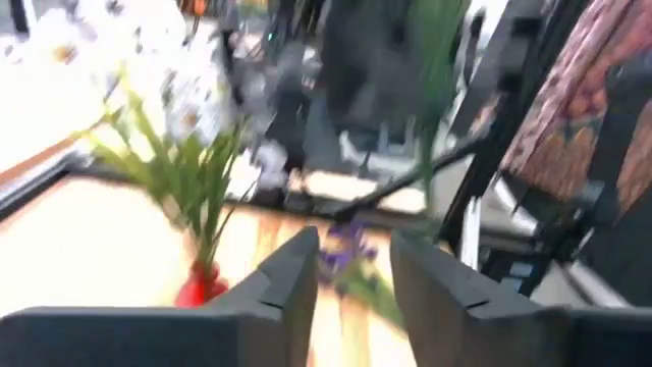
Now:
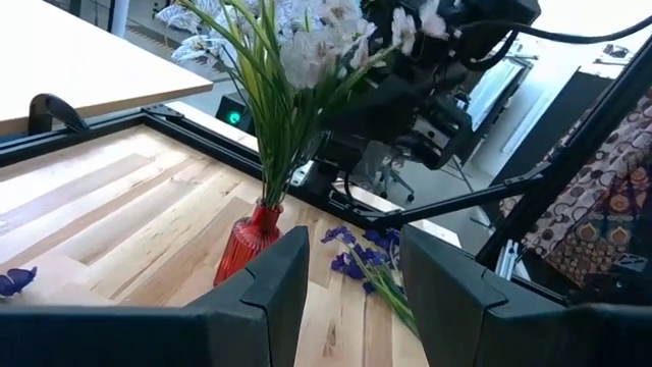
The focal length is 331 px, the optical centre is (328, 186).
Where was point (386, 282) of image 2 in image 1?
[357, 281]
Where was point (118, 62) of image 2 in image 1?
[25, 101]
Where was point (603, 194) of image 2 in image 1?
[563, 99]
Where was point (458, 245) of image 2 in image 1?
[425, 204]
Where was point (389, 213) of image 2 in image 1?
[353, 201]
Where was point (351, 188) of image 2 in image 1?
[309, 179]
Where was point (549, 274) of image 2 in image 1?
[525, 190]
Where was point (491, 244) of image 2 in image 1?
[455, 206]
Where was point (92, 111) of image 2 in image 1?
[5, 175]
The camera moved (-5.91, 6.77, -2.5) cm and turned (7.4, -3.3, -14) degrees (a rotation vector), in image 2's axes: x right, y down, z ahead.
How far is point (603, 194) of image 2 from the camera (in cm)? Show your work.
In image 1: (563, 99)
Lens distortion: small
Without the rotation = (563, 99) rotated by (-7.4, 3.3, 14) degrees = (599, 203)
Disparity in y = 203 - 194 = 9 px, too small to triangulate
Depth by eye ≈ 234.1 cm
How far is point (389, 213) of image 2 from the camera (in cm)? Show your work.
In image 1: (353, 201)
Lens distortion: small
Without the rotation = (353, 201) rotated by (-7.4, 3.3, 14) degrees = (363, 252)
Disparity in y = 252 - 213 = 39 px
Pixels from centre = 252 - 186 = 66 px
Depth = (focal length · move down - pixels from centre · move ahead) / disparity = (331 · 6.77 - 66 · (-2.5)) / 39 = (2240.87 - (-165)) / 39 = 2405.87 / 39 = 61.7 cm
